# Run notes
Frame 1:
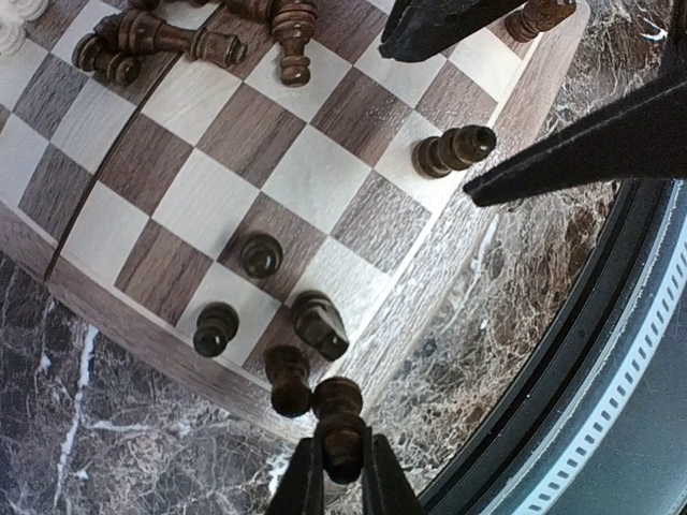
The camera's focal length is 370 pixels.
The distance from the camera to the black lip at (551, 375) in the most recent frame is nineteen centimetres.
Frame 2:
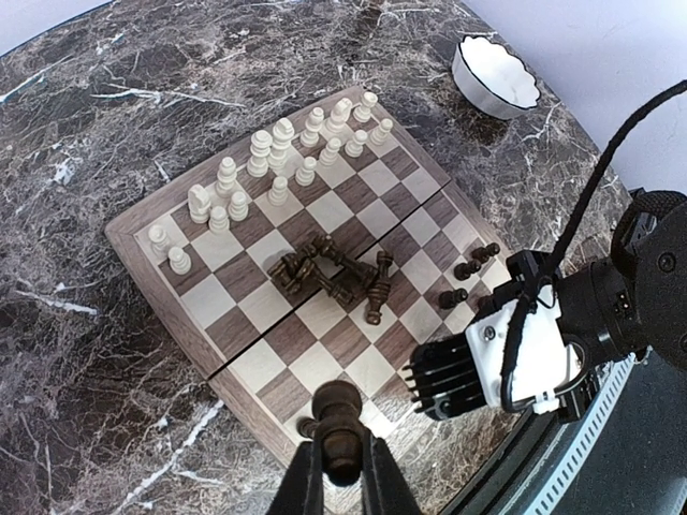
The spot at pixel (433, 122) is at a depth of forty-one centimetres.
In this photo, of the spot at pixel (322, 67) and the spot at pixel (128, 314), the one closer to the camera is the spot at pixel (128, 314).
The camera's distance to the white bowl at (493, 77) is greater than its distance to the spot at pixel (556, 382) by thirty-two centimetres.
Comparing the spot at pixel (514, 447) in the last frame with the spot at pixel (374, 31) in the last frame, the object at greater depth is the spot at pixel (374, 31) in the last frame.
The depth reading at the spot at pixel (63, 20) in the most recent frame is thirty-three centimetres.
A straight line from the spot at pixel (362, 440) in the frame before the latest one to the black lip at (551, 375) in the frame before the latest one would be seventeen centimetres long.
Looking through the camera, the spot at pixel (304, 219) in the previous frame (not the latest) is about thirteen centimetres away.
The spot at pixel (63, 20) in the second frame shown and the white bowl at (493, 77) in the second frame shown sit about sixty-two centimetres from each other.
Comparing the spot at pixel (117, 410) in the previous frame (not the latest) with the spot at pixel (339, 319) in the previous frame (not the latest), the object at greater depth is the spot at pixel (117, 410) in the previous frame (not the latest).
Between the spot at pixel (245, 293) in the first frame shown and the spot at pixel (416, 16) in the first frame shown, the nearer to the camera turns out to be the spot at pixel (416, 16) in the first frame shown.
